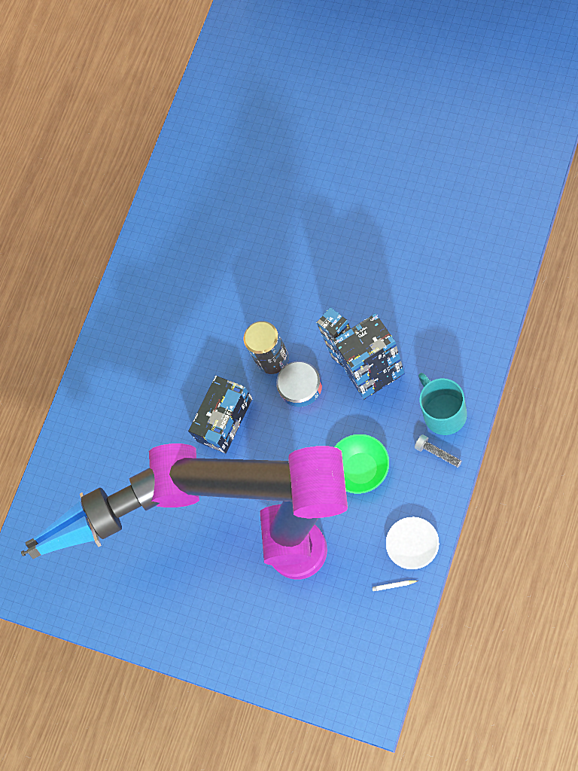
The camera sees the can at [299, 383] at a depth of 2.4 meters.
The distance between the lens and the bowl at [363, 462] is 2.4 meters.
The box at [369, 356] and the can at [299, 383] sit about 0.2 meters from each other.
